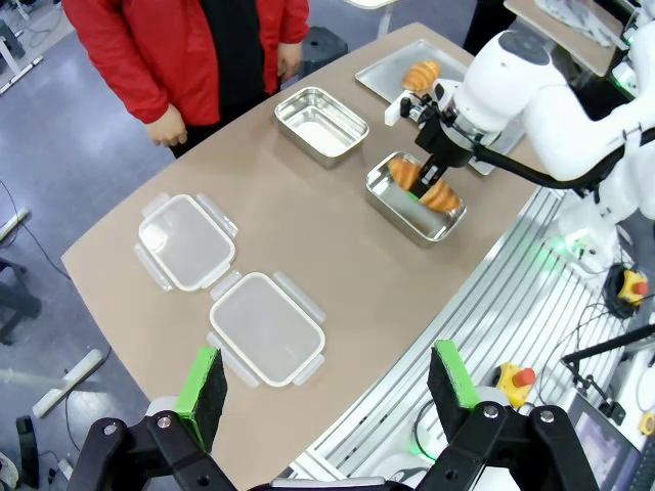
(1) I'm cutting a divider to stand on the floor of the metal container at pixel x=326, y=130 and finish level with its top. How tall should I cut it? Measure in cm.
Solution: 5
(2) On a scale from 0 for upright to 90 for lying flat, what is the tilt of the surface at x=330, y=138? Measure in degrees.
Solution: 88
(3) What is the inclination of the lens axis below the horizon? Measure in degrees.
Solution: 66
